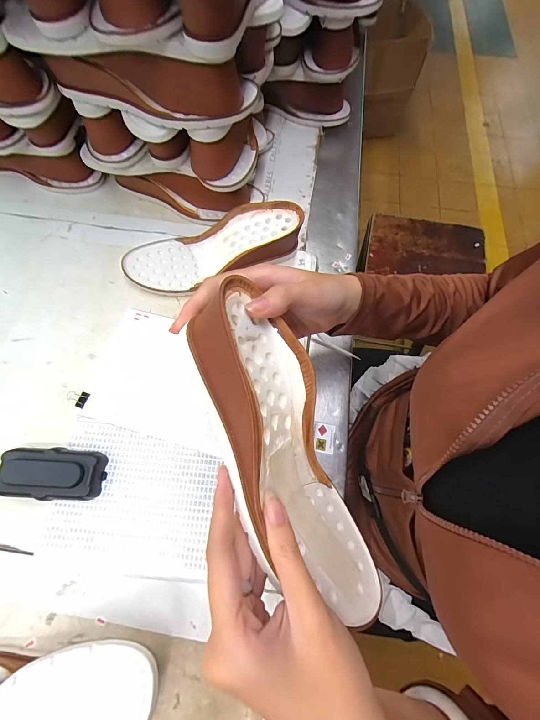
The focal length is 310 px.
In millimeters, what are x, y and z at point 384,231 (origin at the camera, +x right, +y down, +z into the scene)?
(303, -342, 820)

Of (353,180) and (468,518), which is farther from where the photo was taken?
(353,180)

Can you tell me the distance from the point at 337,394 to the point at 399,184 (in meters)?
1.652

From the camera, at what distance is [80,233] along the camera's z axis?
47.4 centimetres

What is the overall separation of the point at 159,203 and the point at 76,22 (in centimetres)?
21.4

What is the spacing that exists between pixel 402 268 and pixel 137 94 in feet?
2.114

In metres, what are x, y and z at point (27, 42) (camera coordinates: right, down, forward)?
(-0.245, -0.321, 0.312)

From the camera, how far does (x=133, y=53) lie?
1.035 feet

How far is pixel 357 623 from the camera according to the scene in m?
0.207

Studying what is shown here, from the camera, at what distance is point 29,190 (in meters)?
0.504

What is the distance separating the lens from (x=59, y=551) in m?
0.320

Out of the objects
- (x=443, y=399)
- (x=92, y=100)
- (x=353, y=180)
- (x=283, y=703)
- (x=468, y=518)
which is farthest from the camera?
(x=353, y=180)

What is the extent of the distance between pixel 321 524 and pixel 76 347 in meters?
0.366

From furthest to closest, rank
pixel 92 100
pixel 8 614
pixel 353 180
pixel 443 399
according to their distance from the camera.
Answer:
pixel 353 180
pixel 92 100
pixel 8 614
pixel 443 399

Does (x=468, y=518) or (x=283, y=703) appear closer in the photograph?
(x=283, y=703)

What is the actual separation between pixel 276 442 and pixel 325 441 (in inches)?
7.38

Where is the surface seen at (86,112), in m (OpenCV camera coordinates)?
(-0.231, -0.311, 0.388)

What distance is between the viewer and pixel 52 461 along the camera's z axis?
1.083 feet

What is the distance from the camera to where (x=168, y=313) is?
0.423 m

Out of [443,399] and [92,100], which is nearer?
[443,399]

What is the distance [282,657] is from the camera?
0.153 m

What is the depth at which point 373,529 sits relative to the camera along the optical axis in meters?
0.379

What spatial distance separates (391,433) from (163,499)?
0.864 ft
